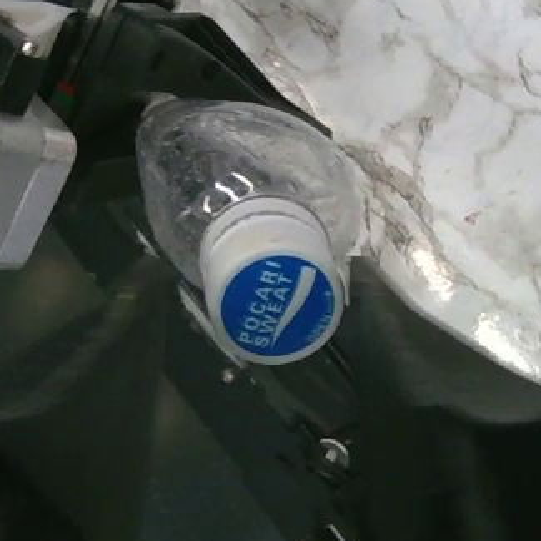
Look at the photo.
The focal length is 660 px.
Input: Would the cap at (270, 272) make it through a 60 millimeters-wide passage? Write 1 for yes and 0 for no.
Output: 1
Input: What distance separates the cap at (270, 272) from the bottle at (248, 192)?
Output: ~32 millimeters
